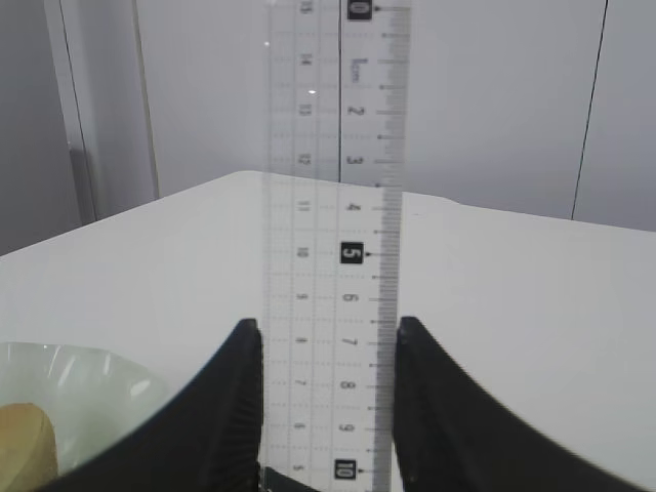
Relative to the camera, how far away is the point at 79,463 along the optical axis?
0.311 meters

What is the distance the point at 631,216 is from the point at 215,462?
0.853 metres

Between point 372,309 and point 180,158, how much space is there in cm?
109.9

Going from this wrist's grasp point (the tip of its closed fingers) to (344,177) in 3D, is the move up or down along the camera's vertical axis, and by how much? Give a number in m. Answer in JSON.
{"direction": "up", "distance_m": 0.036}

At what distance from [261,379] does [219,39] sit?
0.987m

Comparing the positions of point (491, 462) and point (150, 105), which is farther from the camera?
point (150, 105)

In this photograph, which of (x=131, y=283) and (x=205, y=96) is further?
(x=205, y=96)

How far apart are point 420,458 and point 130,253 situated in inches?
24.09

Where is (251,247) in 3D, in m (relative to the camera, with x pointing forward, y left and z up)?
(0.643, 0.100, -0.027)

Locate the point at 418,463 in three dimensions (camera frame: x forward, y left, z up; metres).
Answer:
(0.087, -0.015, -0.041)

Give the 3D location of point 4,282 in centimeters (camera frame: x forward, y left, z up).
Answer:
(57.1, 36.6, -6.3)

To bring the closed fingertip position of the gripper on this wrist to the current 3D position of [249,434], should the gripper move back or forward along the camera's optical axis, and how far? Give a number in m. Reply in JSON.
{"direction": "back", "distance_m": 0.029}

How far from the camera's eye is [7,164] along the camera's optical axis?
1143 millimetres

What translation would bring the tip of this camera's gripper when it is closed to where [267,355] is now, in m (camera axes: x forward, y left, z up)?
(-0.006, 0.013, -0.004)

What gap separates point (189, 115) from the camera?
108.5 centimetres

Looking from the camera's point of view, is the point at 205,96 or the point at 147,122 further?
the point at 147,122

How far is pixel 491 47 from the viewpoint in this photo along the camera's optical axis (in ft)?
2.575

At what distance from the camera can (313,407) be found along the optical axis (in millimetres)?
114

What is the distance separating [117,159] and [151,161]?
0.154m

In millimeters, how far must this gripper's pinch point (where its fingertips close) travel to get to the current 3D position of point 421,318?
367

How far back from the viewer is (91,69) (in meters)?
1.241

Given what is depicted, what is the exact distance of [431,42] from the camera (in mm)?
824

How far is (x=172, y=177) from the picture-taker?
117.3 centimetres

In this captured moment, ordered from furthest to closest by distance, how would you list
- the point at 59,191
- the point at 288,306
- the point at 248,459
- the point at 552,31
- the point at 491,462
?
the point at 59,191 > the point at 552,31 > the point at 288,306 > the point at 248,459 > the point at 491,462

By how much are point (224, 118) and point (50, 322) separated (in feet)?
2.125

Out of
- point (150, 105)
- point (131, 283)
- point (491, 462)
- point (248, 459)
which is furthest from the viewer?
point (150, 105)

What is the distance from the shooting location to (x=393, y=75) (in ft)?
0.334
